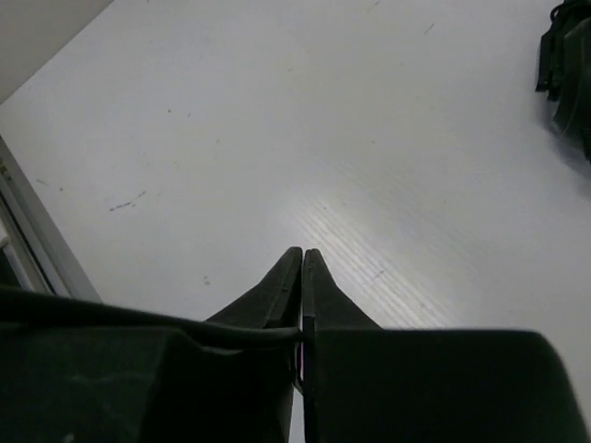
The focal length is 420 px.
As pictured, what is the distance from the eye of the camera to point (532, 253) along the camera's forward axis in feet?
0.916

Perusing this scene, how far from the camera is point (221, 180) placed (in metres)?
0.385

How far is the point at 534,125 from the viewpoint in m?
0.308

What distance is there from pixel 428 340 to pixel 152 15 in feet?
1.848

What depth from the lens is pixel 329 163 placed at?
13.94 inches

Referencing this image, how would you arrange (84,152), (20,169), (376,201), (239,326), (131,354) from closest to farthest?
(131,354) → (239,326) → (376,201) → (84,152) → (20,169)

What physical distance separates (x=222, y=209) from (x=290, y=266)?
26.0 centimetres

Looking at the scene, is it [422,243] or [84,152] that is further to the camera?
[84,152]

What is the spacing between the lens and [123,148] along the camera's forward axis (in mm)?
440

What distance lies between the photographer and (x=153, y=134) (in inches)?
17.03

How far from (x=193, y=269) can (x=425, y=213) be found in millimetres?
196

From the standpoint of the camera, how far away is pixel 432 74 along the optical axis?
35.1 centimetres

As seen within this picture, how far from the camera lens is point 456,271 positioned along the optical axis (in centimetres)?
29.2

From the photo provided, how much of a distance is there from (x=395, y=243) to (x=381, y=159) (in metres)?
0.072

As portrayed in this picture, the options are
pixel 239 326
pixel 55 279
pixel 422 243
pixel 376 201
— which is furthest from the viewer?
pixel 55 279

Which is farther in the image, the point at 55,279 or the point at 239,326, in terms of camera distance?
the point at 55,279

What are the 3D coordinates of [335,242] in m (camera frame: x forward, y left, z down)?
(0.329, -0.031, 0.016)

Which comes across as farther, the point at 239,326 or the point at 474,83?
the point at 474,83

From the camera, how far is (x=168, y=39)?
1.564 feet

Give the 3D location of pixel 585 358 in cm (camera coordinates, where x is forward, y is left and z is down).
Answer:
(25.0, -17.7, 8.4)

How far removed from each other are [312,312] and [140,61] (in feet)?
1.553

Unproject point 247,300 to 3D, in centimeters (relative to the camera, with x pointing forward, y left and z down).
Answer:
(9.8, 1.1, 1.8)

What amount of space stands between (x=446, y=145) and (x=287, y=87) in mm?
160
